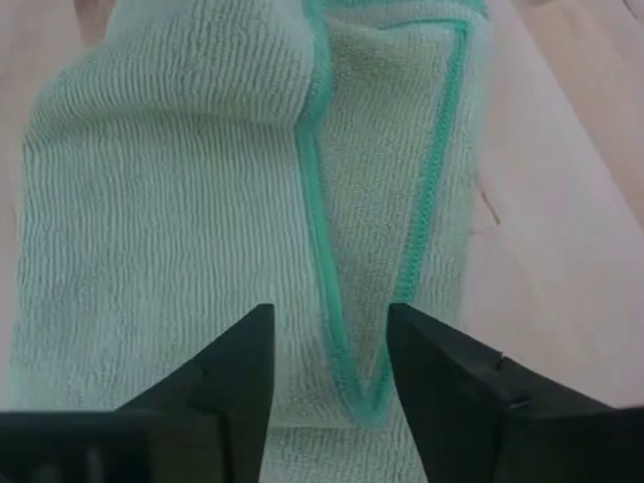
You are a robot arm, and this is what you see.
Q: What's the distance to the surface at (624, 342) from the camera position (centimetres)? Tell me briefly.
A: Seen from the camera, the surface at (624, 342) lies at a depth of 15.4 centimeters.
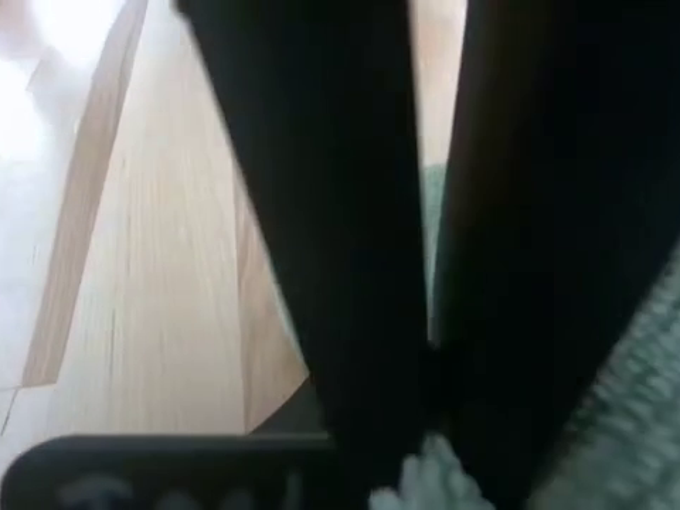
Q: What's the distance to the surface at (182, 204) from the camera position (centimetres)? Tell me briefly.
A: Seen from the camera, the surface at (182, 204) lies at a depth of 14.5 centimeters.
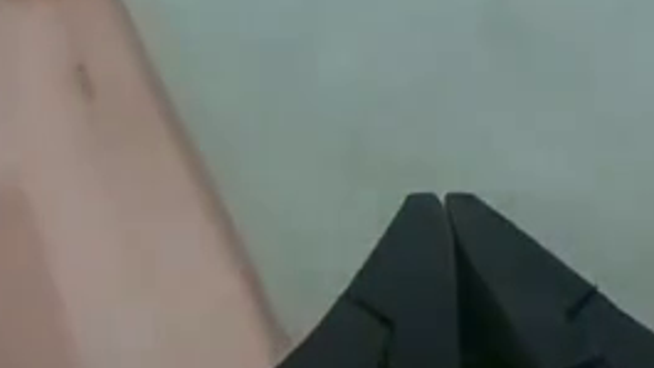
Q: What's the distance to the surface at (383, 211) from the camera position (centimetres)? Tell me briefly.
A: Seen from the camera, the surface at (383, 211) lies at a depth of 15.8 centimeters.
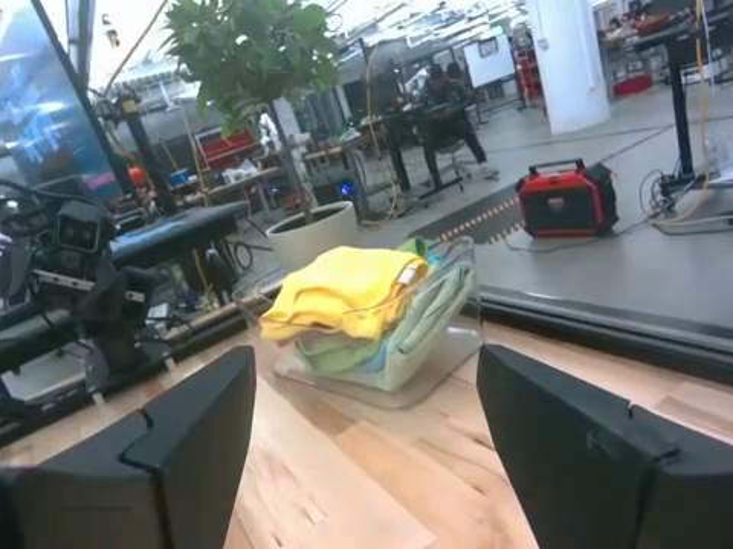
Q: What's the distance to the surface at (532, 452) from the camera position (centimetres)? Tell me briefly.
A: Seen from the camera, the surface at (532, 452) lies at a depth of 9.3 centimeters.
